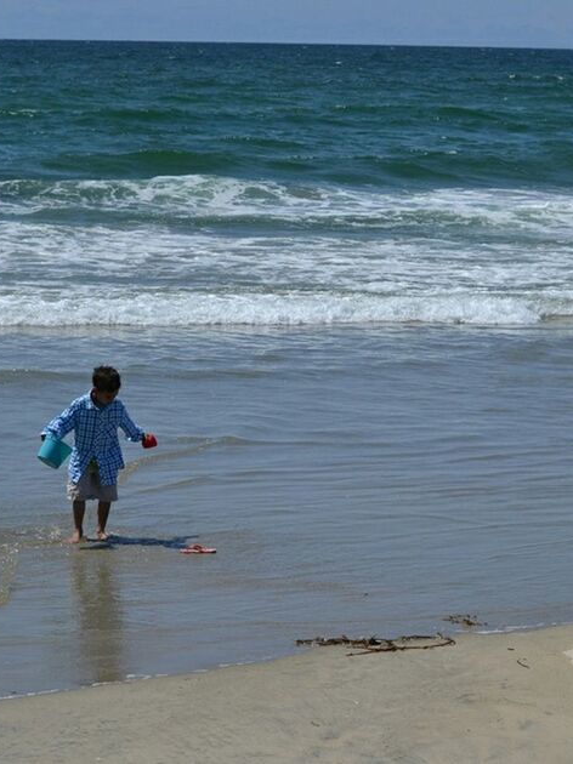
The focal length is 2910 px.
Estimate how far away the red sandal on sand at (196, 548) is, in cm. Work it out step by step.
Edges: (180, 549), (217, 550)
True size ≈ 18.6 cm
Apparent size = √((217 - 180)² + (550 - 549)²) = 37 px
Distance = focal length × true size / apparent size = 2910 × 18.6 / 37 = 1462.9 cm
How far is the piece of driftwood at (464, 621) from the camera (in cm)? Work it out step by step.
Edges: (445, 621), (483, 622)
True size ≈ 16.8 cm
Apparent size = √((483 - 445)² + (622 - 621)²) = 38 px
Distance = focal length × true size / apparent size = 2910 × 16.8 / 38 = 1286.5 cm
